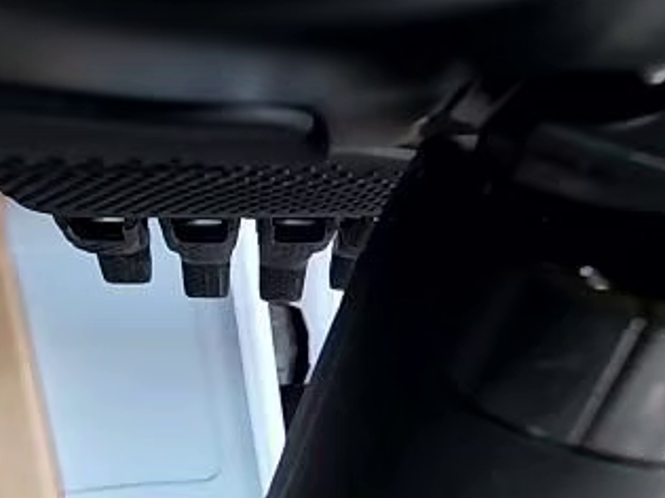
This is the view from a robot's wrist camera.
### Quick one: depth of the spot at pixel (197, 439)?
0.602 m

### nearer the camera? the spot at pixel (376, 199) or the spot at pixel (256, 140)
The spot at pixel (256, 140)

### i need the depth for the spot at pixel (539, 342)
0.050 m

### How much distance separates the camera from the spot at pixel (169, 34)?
0.052 m

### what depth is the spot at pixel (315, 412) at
0.059 m

